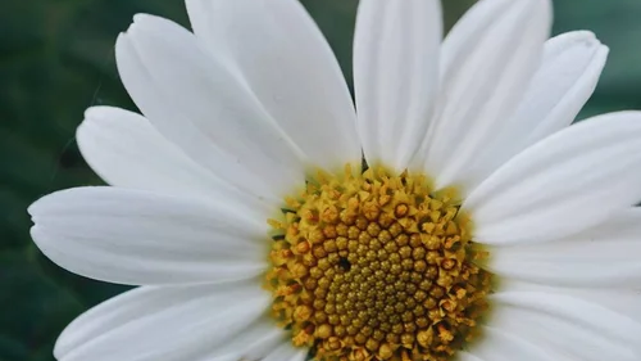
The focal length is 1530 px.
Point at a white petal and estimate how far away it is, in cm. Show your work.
Pixel: (145, 238)
Opposite edges: (32, 220), (266, 251)
Size in the image = sqrt((266 - 32)**2 + (251 - 220)**2) = 236 px
Physical size ~ 1.4 cm
Distance = focal length * physical size / size in the image = 1530 * 1.4 / 236 = 9.1 cm
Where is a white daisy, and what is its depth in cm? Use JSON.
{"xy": [374, 270], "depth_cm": 9.8}
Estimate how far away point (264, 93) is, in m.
0.095
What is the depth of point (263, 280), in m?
0.101
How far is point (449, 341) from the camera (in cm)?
9.8
